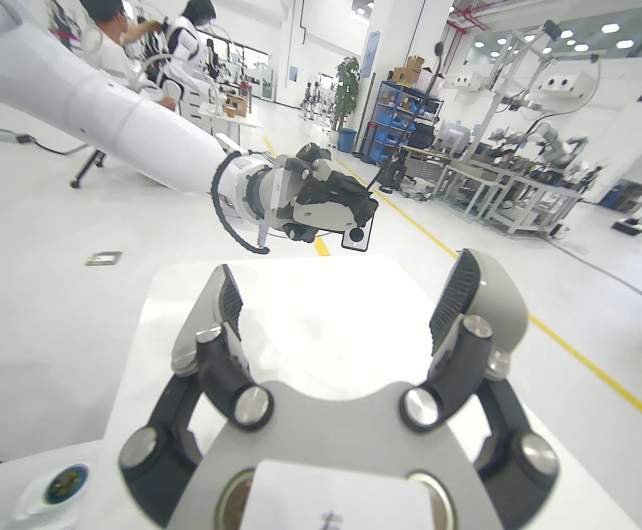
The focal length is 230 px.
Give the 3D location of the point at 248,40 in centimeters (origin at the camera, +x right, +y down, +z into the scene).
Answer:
(-219.9, -496.4, 535.0)

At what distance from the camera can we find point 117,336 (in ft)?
3.110

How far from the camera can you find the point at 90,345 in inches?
35.14

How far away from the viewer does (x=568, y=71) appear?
4071 millimetres

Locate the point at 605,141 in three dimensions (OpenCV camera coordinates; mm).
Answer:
(4801, -1933, 4033)

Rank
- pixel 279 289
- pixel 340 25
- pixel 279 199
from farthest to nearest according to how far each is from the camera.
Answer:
pixel 340 25
pixel 279 289
pixel 279 199

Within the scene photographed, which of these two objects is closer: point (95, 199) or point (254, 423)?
point (254, 423)

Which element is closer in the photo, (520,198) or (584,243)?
(520,198)

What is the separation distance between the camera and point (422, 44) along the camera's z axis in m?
4.086

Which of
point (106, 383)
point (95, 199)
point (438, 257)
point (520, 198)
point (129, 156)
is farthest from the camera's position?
point (520, 198)

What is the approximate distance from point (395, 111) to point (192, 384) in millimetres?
5263

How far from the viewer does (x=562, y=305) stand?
2.077 metres

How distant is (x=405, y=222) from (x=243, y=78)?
17.806ft

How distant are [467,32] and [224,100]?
21.443 ft

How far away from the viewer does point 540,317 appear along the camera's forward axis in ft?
6.015

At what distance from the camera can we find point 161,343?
0.331m

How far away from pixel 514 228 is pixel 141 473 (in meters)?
4.110

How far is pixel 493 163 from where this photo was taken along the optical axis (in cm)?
337.8

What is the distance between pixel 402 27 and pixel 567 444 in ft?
18.202

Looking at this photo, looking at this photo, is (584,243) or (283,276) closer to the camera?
(283,276)

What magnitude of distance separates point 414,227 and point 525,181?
5.813 ft

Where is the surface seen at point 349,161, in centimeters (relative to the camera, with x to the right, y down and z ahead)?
(18.7, -179.8, 466.5)

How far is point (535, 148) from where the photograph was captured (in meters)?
3.262
